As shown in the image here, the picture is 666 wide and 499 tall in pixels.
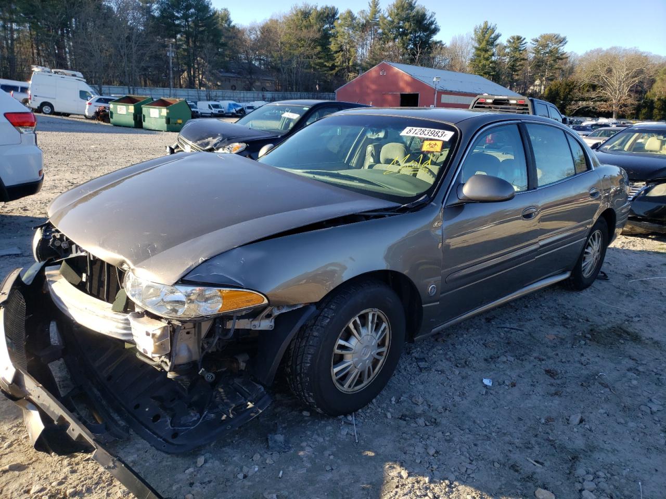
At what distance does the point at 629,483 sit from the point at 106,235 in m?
2.87

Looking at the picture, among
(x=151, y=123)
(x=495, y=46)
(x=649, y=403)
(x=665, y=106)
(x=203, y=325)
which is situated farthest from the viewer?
(x=495, y=46)

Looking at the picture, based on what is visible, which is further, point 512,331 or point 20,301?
point 512,331

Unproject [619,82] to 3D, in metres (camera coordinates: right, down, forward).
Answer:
(28.88, -16.78, 48.81)

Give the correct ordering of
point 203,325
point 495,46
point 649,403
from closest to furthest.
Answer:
point 203,325
point 649,403
point 495,46

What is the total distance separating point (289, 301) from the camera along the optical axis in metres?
2.24

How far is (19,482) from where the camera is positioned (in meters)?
2.17

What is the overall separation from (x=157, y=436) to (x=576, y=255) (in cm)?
389

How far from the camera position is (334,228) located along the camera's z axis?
8.13 ft

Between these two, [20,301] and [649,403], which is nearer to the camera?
[20,301]

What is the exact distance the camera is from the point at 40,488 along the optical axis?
84.4 inches

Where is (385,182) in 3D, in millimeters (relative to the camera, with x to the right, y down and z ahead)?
(341, -436, 3162)

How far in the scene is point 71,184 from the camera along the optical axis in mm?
8461

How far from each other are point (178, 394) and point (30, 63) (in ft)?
197

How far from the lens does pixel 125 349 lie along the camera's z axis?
2.59 m

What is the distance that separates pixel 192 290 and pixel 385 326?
1179 millimetres

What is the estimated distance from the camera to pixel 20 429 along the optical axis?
2504 mm

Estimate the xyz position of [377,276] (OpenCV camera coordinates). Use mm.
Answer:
(251, 151, 2738)

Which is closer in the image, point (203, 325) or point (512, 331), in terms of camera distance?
point (203, 325)

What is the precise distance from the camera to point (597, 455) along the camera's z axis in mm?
2611

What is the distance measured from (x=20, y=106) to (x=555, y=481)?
617 centimetres

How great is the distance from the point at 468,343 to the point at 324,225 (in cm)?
188

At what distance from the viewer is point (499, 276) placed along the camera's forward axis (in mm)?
3484
